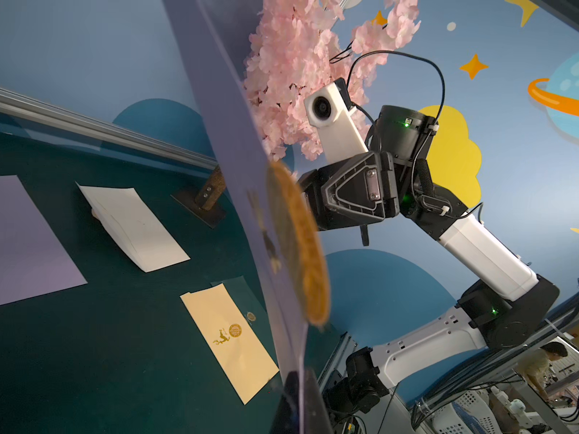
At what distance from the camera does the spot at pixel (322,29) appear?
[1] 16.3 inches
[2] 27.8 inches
1
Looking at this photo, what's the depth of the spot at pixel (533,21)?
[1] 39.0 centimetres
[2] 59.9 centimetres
2
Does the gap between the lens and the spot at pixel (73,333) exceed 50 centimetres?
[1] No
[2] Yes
1
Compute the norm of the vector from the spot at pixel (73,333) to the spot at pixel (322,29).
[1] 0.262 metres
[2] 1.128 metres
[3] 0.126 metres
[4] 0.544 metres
4
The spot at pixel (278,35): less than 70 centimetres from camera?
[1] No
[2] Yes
2
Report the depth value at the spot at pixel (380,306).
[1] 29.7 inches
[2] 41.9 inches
1
